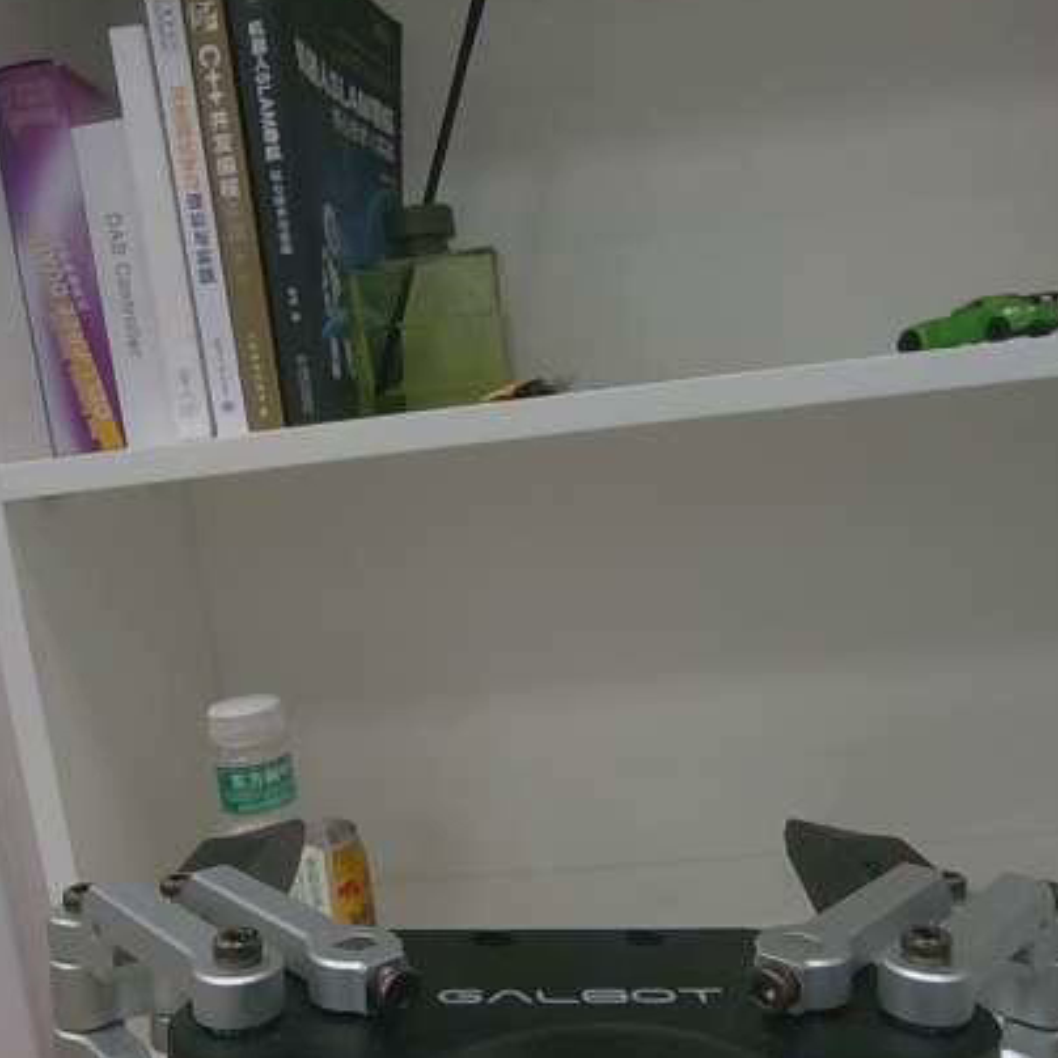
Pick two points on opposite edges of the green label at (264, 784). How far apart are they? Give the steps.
True size: about 4.0 cm
Edge pixels: (218, 792), (293, 780)
Size in the image = sqrt((293 - 218)^2 + (792 - 780)^2) = 76 px
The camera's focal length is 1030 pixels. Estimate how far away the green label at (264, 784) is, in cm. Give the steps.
Distance from the camera = focal length * true size / size in the image = 1030 * 4.0 / 76 = 54.2 cm
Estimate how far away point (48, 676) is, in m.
0.54
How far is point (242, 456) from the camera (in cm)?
49.9
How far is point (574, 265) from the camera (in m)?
0.70
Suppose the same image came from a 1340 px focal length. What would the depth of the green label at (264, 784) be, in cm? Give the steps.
Distance from the camera = focal length * true size / size in the image = 1340 * 4.0 / 76 = 70.5 cm
